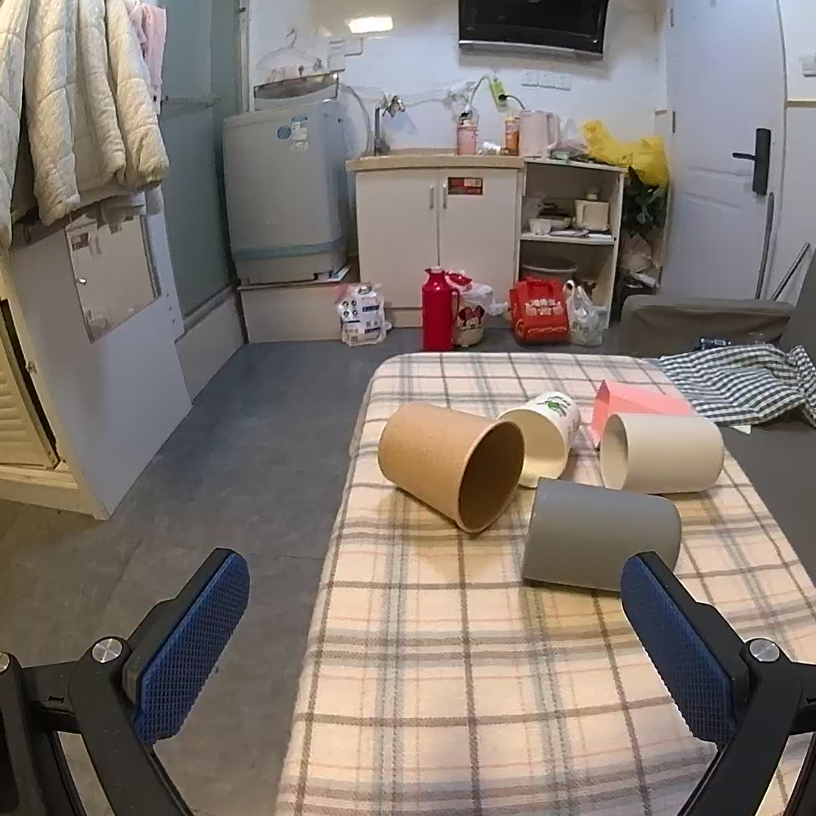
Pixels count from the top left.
To tow the white mug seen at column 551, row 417 closer to the centre of the photo, which side of it should the rope be tied to, left or right?
[A] right [B] left
B
Would turning the camera right swing it away from or toward the white mug?
[A] away from [B] toward
B
